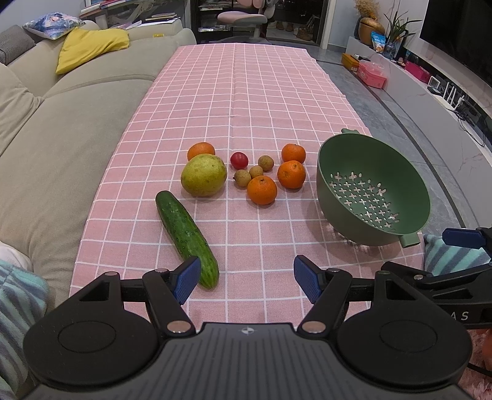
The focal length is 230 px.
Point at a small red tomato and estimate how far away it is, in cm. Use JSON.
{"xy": [239, 160], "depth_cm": 36.9}
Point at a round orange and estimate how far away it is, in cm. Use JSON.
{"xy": [200, 151], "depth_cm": 35.1}
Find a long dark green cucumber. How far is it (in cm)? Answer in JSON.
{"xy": [186, 238], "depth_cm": 26.7}
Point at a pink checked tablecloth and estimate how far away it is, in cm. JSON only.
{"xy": [246, 92], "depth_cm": 55.2}
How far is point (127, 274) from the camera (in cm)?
26.6
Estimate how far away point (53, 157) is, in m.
0.390
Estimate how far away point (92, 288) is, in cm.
7.1
